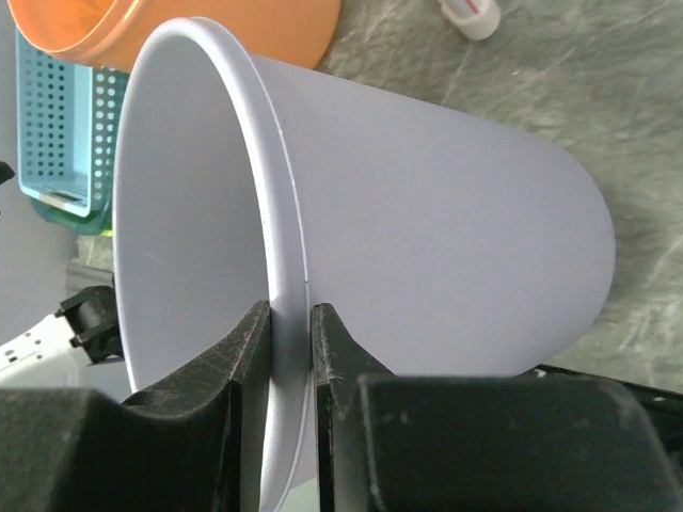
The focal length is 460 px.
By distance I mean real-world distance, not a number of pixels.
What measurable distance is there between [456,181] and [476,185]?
0.052ft

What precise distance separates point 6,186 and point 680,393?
90.4 cm

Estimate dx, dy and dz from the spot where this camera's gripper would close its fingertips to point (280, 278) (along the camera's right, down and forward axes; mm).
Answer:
(-4, -11, -2)

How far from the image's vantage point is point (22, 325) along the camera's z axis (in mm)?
765

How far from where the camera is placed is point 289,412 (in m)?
0.147

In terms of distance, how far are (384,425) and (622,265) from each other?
40.6 centimetres

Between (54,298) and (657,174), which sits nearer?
(657,174)

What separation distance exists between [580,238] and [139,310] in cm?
29.9

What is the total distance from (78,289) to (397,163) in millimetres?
785

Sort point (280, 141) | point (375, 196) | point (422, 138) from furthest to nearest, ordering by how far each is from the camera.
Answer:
point (422, 138) > point (375, 196) > point (280, 141)

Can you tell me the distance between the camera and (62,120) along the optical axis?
70.4cm

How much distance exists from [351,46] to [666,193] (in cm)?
32.2

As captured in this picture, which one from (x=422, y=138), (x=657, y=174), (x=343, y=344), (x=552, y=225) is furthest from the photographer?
(x=657, y=174)

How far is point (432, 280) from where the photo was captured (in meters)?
0.205

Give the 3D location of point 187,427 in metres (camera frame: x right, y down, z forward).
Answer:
(-0.016, 0.017, 0.046)

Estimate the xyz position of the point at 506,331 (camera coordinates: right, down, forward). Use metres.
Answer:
(0.089, 0.041, 0.258)

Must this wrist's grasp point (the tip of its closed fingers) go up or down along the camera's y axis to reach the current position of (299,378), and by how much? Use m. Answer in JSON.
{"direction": "down", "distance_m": 0.020}

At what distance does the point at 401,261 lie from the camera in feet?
0.624

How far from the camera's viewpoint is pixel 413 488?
0.030 meters

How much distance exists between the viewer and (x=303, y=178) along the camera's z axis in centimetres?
16.7

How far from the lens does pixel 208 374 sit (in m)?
0.085

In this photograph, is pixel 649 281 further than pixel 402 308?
Yes

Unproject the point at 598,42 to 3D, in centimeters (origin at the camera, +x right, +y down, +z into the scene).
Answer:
(20.4, -17.1, 37.9)

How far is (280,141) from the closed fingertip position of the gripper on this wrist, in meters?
0.061

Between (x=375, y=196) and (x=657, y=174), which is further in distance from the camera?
(x=657, y=174)

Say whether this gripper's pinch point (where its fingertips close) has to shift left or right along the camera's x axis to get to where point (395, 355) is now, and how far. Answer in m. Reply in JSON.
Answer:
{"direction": "right", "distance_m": 0.036}

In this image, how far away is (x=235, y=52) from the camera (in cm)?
18.0
